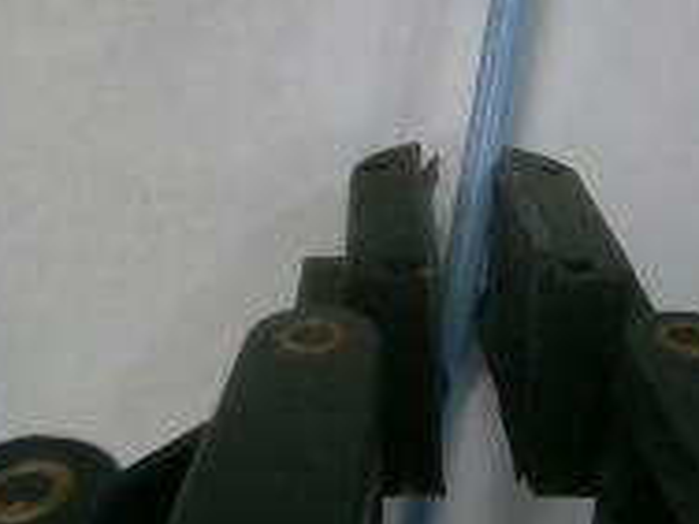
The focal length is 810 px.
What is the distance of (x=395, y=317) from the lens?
80 mm

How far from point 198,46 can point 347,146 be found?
2.6cm

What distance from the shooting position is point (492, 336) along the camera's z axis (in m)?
0.095

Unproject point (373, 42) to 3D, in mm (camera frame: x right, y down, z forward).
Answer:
(4, -32, 120)

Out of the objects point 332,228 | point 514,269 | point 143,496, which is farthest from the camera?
point 332,228

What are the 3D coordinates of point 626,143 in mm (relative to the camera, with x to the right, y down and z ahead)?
(41, -18, 117)

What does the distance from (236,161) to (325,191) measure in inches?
0.52

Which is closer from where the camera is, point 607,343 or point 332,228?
point 607,343

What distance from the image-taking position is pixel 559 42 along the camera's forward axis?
0.120 m

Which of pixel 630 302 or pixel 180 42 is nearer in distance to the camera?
pixel 630 302

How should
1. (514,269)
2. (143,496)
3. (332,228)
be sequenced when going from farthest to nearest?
(332,228)
(514,269)
(143,496)

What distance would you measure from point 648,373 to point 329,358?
2.7cm

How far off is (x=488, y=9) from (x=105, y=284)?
6.8 cm

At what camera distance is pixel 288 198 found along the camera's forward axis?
115 millimetres

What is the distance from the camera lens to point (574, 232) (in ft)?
0.275

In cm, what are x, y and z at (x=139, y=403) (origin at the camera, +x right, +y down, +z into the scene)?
(-2.8, 1.9, 10.9)

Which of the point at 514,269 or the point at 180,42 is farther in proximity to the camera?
the point at 180,42

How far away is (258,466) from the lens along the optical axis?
5.9cm

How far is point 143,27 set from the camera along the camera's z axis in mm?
121

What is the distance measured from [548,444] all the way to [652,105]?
0.061 m

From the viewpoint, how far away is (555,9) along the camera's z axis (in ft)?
0.399

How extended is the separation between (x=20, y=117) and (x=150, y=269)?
0.095 ft

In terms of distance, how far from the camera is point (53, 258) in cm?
11.4
